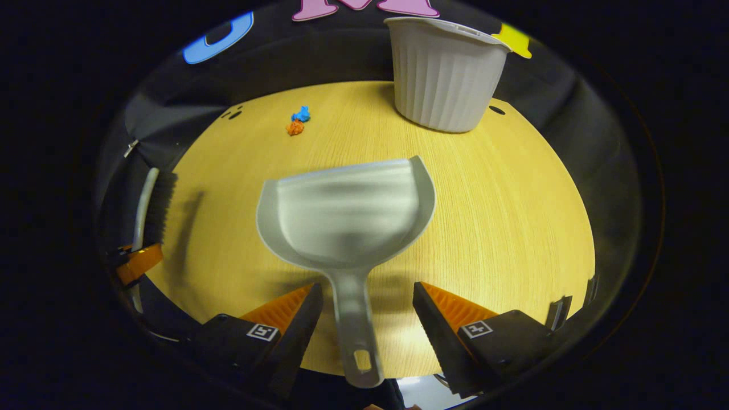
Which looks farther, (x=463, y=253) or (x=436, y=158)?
(x=436, y=158)

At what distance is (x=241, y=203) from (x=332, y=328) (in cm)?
23.7

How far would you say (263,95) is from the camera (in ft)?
1.56

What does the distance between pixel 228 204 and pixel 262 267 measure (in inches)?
5.69

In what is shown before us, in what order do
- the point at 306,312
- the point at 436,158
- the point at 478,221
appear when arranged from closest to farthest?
the point at 306,312 → the point at 478,221 → the point at 436,158

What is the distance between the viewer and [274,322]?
8.1cm

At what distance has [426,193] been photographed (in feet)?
0.65

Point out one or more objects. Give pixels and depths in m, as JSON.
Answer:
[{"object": "dustpan", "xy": [347, 219], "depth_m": 0.208}]

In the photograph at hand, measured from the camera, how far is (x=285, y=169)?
0.860ft

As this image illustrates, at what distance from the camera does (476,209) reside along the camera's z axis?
0.676 feet

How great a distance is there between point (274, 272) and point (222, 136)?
46.9cm

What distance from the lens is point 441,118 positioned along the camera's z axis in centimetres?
25.2

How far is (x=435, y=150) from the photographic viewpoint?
0.26 m

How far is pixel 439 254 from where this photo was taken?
18.3 centimetres

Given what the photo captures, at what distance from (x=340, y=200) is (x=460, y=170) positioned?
180mm

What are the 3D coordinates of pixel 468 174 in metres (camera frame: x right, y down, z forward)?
(0.152, -0.059, 0.234)

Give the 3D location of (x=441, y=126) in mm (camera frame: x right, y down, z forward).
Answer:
(132, -166, 268)

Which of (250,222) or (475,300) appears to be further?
(250,222)
